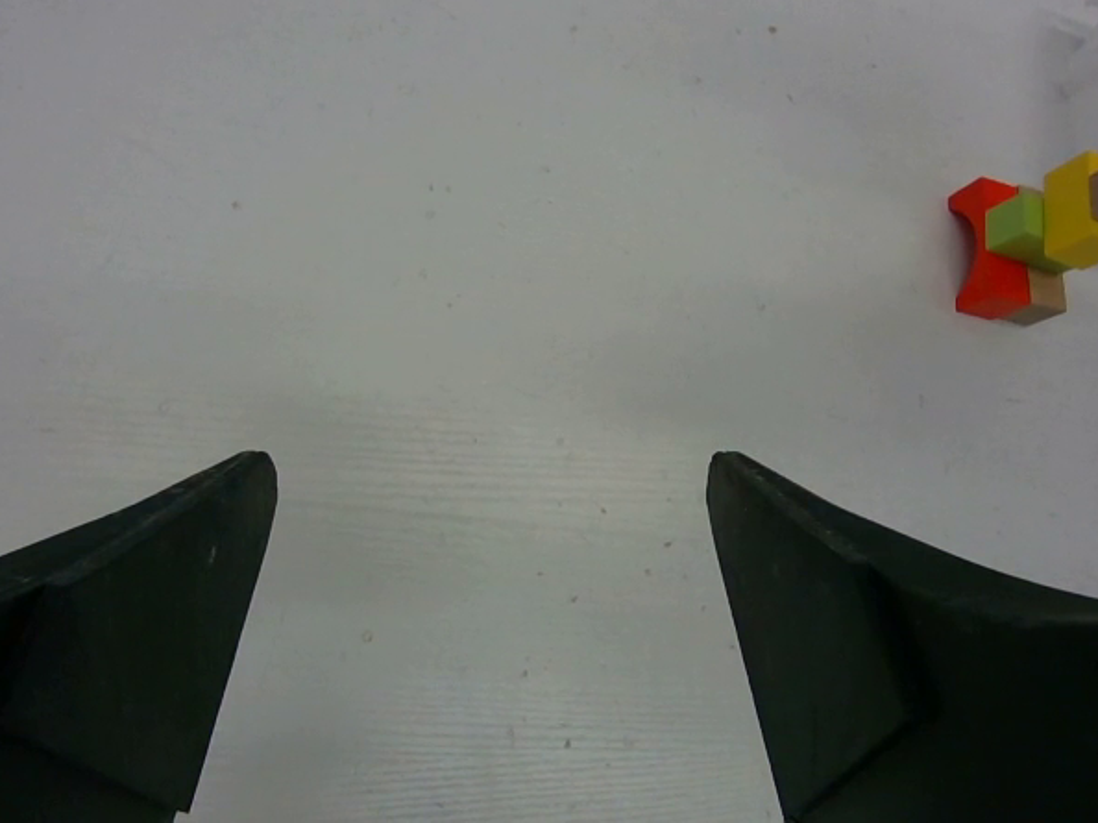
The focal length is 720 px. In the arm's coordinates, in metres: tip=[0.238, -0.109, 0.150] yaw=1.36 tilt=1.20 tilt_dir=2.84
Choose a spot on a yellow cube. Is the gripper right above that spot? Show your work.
Yellow cube: pixel (1073, 230)
Going straight down, the gripper lands at: (409, 573)
Offset right in the picture ≈ 0.317 m
Offset up in the picture ≈ 0.170 m
Picture right, in the arm's axes = (cos(yaw), sin(yaw)) = (cos(1.36), sin(1.36)) = (0.209, 0.978)
Picture up, in the arm's axes = (-sin(yaw), cos(yaw)) = (-0.978, 0.209)
Move = offset right · picture right + offset up · picture up = 0.317 · (0.209, 0.978) + 0.170 · (-0.978, 0.209) = (-0.100, 0.346) m
Target = tip + move = (0.238, -0.109) + (-0.100, 0.346) = (0.138, 0.237) m
Distance to move = √((-0.100)² + 0.346²) = 0.360 m
Lined up (within 0.02 m)? 0.360 ≥ 0.02, so no
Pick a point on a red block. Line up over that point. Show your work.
Red block: pixel (995, 291)
Going straight down, the gripper lands at: (409, 573)
Offset right in the picture ≈ 0.308 m
Offset up in the picture ≈ 0.156 m
Picture right, in the arm's axes = (cos(yaw), sin(yaw)) = (cos(1.36), sin(1.36)) = (0.209, 0.978)
Picture up, in the arm's axes = (-sin(yaw), cos(yaw)) = (-0.978, 0.209)
Move = offset right · picture right + offset up · picture up = 0.308 · (0.209, 0.978) + 0.156 · (-0.978, 0.209) = (-0.088, 0.334) m
Target = tip + move = (0.238, -0.109) + (-0.088, 0.334) = (0.150, 0.225) m
Distance to move = √((-0.088)² + 0.334²) = 0.345 m
Lined up before moving (within 0.02 m)? 0.345 ≥ 0.02, so no
